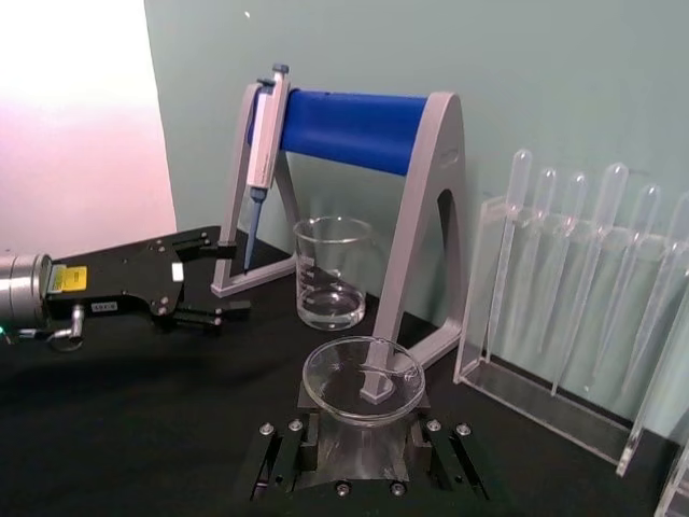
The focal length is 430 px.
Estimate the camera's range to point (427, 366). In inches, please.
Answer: 17.6
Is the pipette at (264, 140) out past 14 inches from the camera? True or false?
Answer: True
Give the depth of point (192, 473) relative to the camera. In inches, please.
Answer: 12.9
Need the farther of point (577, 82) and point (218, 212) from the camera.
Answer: point (218, 212)
